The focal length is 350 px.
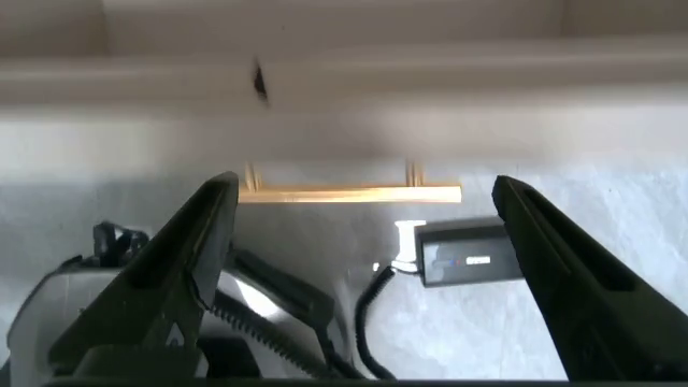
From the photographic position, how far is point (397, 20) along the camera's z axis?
253 mm

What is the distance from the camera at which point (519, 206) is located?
0.339 feet

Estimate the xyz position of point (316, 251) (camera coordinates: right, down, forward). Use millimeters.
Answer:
(-46, 112, 666)

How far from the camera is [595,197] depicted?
631mm

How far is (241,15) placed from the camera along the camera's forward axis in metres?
0.25

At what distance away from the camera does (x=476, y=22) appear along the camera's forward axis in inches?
9.92

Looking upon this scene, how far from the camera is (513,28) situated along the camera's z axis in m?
0.25

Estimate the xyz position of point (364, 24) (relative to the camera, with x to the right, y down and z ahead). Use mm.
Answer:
(18, -123, 254)

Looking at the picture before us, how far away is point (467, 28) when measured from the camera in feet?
0.83

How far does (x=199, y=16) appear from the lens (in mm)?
257

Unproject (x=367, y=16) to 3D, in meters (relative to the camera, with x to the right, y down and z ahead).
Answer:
(0.019, -0.128, 0.253)

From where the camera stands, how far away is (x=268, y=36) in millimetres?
259
